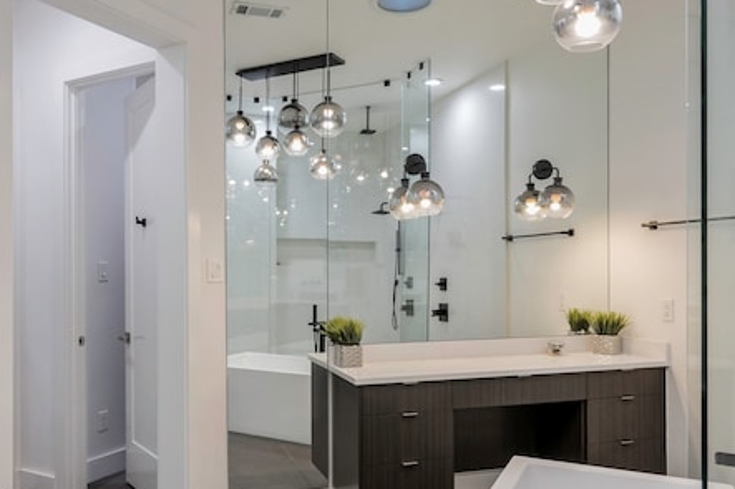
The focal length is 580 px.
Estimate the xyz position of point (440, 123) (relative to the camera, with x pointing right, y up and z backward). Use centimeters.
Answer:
(44, 75, -369)

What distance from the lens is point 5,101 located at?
194cm

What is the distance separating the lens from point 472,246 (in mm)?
3685

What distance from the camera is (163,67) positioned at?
9.17ft

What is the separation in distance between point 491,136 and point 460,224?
0.62 meters

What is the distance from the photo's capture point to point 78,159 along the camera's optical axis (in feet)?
10.6

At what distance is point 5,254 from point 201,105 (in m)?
1.22

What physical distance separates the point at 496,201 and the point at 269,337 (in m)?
1.65

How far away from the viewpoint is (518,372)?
3054 mm

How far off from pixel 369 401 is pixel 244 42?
1.99 m

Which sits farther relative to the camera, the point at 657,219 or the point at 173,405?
the point at 657,219

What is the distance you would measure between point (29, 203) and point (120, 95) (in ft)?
3.12

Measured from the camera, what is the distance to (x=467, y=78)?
3779 millimetres

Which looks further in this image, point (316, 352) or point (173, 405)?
point (316, 352)

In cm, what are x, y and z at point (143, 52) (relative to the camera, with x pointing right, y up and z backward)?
(-116, 99, -297)

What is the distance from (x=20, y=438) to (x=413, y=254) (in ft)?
8.44

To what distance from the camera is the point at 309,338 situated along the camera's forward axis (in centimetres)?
342

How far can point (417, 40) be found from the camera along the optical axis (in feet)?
11.9

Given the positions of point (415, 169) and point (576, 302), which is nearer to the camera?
point (415, 169)

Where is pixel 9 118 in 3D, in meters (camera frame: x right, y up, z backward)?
(-1.25, 0.44, -1.96)

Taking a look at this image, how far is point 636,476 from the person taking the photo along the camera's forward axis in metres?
2.45
